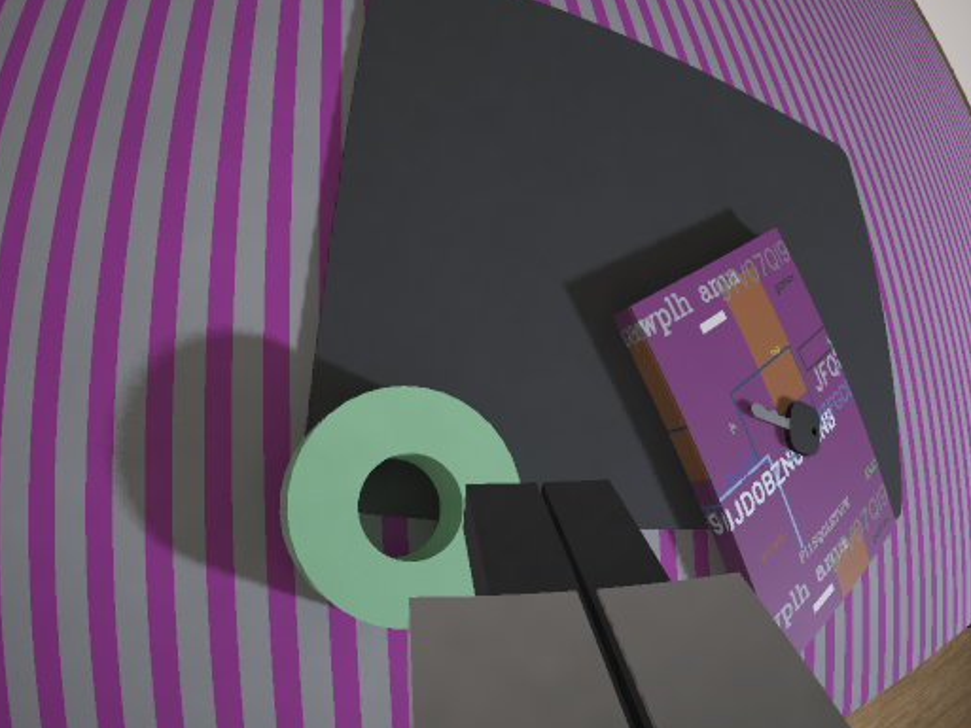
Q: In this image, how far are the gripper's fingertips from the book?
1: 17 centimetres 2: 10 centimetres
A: 1
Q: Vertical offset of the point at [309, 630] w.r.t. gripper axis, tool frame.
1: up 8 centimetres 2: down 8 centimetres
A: 2
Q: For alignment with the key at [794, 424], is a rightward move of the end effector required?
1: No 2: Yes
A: 2
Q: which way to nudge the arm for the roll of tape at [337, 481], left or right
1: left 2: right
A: 1
